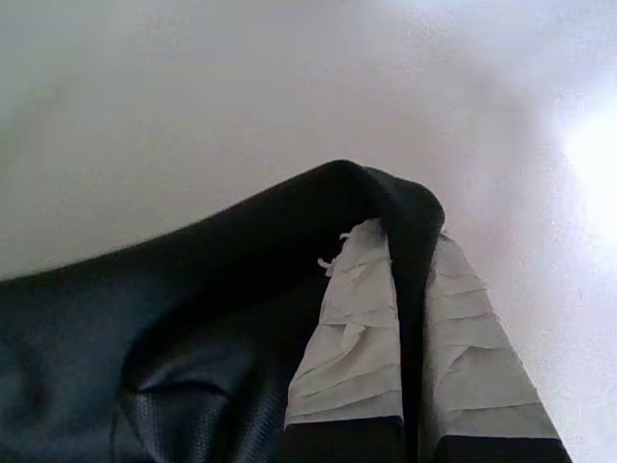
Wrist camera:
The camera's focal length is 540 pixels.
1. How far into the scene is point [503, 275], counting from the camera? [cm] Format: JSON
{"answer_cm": 49.2}
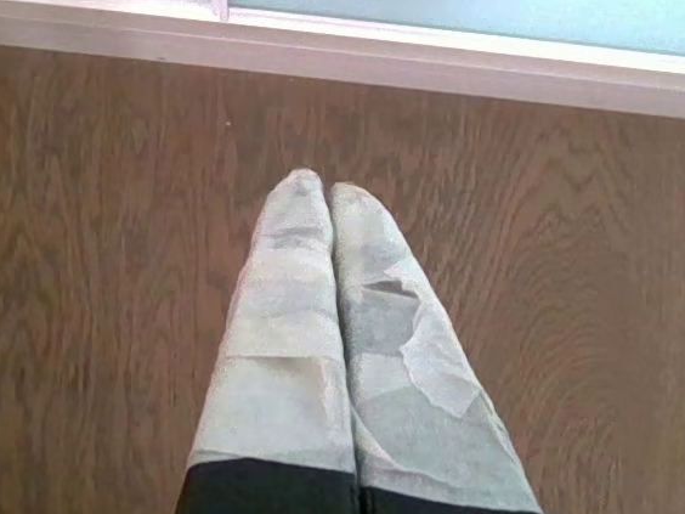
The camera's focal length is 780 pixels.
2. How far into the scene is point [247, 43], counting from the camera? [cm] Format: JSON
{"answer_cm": 63.4}
